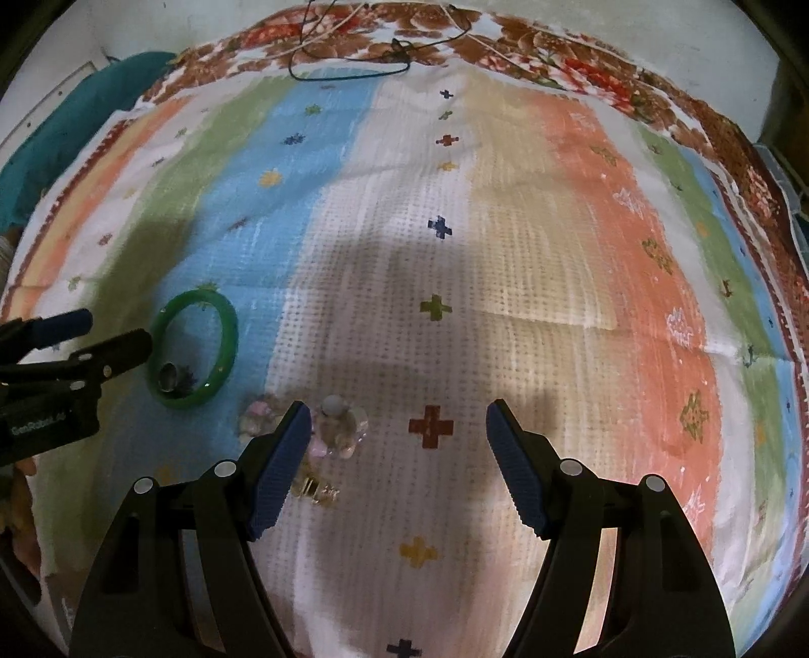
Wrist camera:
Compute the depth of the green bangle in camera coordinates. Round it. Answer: 14 cm
